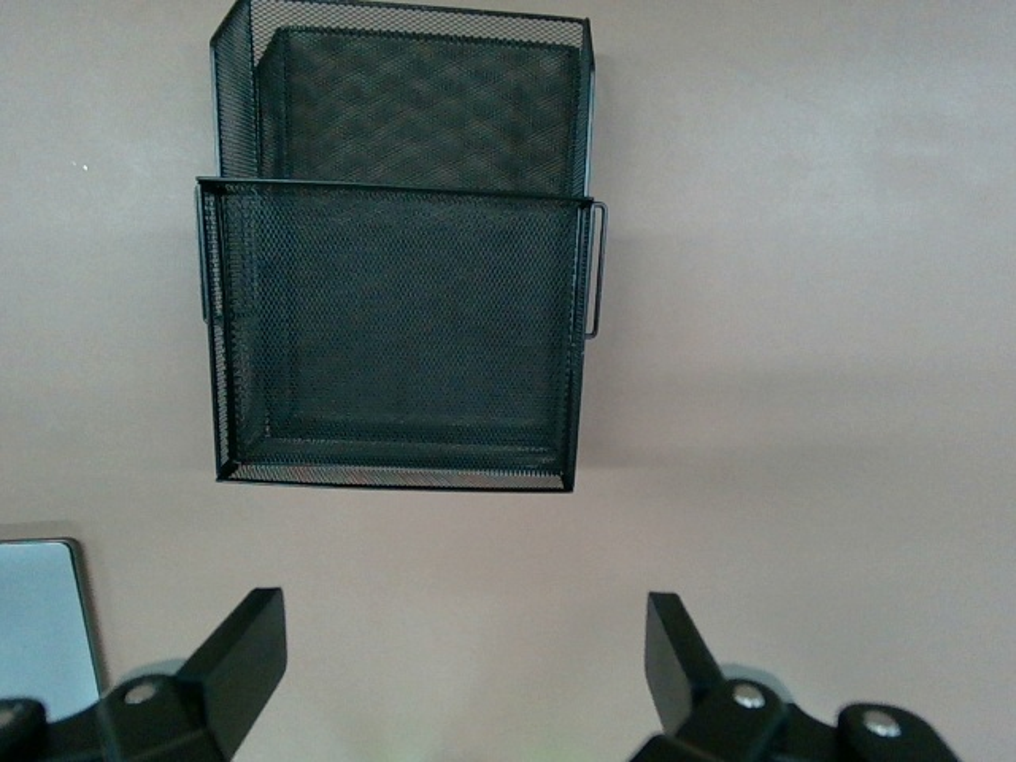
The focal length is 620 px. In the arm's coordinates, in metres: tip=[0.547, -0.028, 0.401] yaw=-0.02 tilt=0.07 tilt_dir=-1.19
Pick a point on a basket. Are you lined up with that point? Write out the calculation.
Basket: pixel (400, 230)
Where the gripper would land: (482, 371)
Error right in the image ~ -0.062 m
Error up in the image ~ 0.120 m
Image right, in the arm's axes = (cos(yaw), sin(yaw)) = (cos(-0.02), sin(-0.02)) = (1.000, -0.020)
Image up, in the arm's axes = (-sin(yaw), cos(yaw)) = (0.020, 1.000)
Move = error right * image right + error up * image up = -0.062 * (1.000, -0.020) + 0.120 * (0.020, 1.000) = (-0.060, 0.121) m
New position = tip + move = (0.547, -0.028) + (-0.060, 0.121) = (0.487, 0.093) m
Length of the move = sqrt((-0.060)**2 + 0.121**2) = 0.135 m
Lined up (within 0.02 m)? 0.135 >= 0.02, so no
